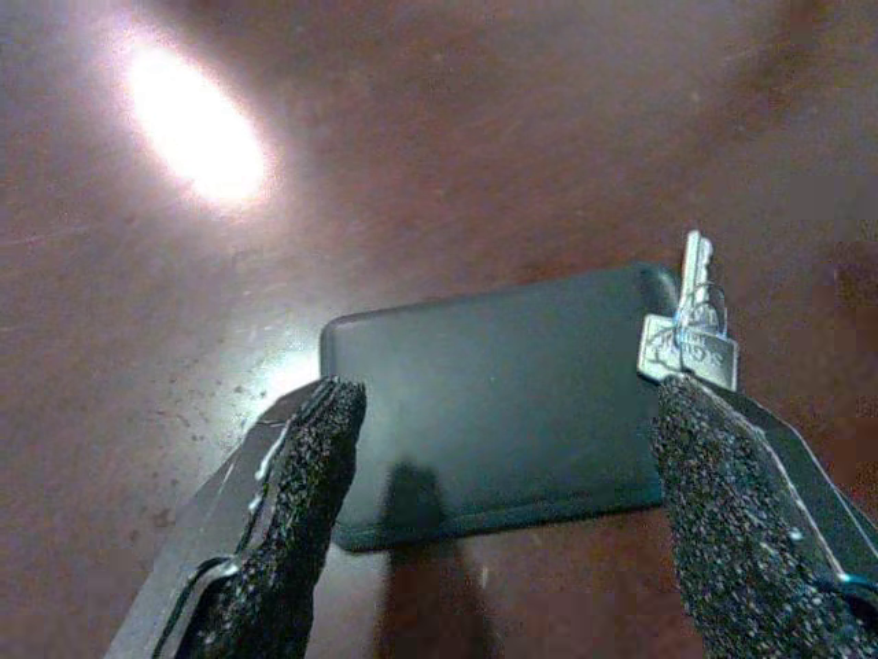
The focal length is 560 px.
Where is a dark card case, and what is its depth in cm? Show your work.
Position in the image: (511, 411)
Opposite edges: (487, 293), (523, 525)
Size in pixels = √((523 - 487)² + (525 - 293)²) = 235 px
Real size ≈ 6.2 cm
Depth = focal length × real size / size in pixels = 560 × 6.2 / 235 = 14.8 cm
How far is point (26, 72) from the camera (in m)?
0.25
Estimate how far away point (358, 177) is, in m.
0.19
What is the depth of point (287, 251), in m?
0.18
